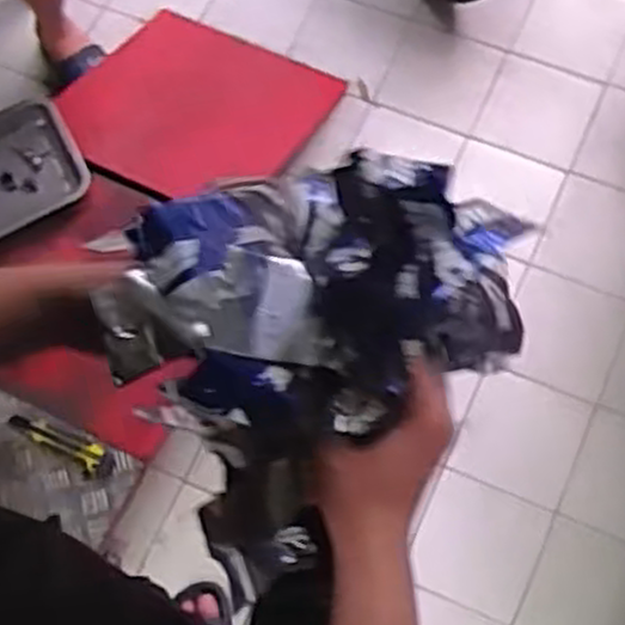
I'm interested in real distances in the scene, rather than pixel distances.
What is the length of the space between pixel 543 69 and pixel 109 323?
1.451m

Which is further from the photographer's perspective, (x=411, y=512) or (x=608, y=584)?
(x=608, y=584)

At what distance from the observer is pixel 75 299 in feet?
1.851

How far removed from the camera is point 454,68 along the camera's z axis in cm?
185.8

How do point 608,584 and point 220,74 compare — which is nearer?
point 608,584

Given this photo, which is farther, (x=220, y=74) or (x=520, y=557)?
(x=220, y=74)

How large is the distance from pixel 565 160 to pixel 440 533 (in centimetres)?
75.6

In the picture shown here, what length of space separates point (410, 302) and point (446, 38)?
1.492 metres

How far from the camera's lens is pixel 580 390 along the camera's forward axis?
1614 millimetres

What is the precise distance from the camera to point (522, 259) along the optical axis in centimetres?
166.3

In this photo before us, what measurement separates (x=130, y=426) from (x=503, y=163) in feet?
2.904

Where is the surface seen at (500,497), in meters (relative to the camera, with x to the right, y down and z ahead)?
(0.326, 0.322, 1.529)

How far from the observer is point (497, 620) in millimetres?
1459

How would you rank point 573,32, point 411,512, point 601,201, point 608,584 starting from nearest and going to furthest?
point 411,512, point 608,584, point 601,201, point 573,32

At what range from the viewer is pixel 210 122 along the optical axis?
6.338 feet

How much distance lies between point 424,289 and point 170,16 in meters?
1.609

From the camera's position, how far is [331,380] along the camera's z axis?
50.9cm

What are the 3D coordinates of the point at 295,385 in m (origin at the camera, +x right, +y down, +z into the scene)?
(-0.009, 0.041, 0.499)

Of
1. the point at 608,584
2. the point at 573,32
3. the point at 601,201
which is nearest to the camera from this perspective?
the point at 608,584

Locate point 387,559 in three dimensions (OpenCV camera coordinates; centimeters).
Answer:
(4.1, 13.6, 48.6)

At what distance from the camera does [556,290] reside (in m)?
1.637

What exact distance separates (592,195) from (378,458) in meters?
1.350

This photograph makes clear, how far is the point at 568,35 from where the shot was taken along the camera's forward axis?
6.299 ft
